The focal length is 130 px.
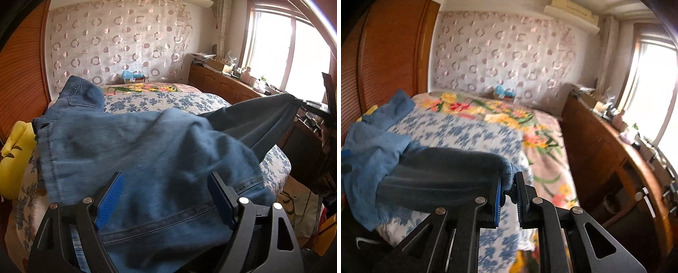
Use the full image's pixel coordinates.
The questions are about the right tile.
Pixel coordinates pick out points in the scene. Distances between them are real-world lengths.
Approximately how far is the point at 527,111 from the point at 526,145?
63.9cm

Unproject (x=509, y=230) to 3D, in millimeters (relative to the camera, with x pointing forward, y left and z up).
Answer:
(209, 0, -164)

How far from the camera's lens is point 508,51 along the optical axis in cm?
155.8

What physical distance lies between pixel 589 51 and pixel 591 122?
1234 millimetres

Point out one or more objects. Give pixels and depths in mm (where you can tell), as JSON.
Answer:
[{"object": "low wooden cabinet", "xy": [604, 147], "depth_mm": 963}, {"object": "blue-flowered cover", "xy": [459, 130]}, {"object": "wooden headboard", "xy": [389, 55]}, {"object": "bright floral blanket", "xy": [509, 117], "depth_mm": 1172}]

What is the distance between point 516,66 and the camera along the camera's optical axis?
169.1cm

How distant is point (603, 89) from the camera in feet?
4.433

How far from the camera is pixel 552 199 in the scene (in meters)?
0.507

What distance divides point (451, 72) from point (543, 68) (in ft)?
4.765

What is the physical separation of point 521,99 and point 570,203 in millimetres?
1778

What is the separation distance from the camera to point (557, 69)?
1626 millimetres

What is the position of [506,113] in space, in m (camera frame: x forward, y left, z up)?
(1.233, 0.021, 0.289)

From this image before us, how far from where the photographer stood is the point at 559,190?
0.550 metres

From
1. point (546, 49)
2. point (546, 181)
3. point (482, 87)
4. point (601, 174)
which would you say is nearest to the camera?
point (546, 181)

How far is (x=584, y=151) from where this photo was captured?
126.2cm

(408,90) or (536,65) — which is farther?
(536,65)

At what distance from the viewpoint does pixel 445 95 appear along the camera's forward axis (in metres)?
1.228

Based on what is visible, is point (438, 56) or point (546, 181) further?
point (438, 56)
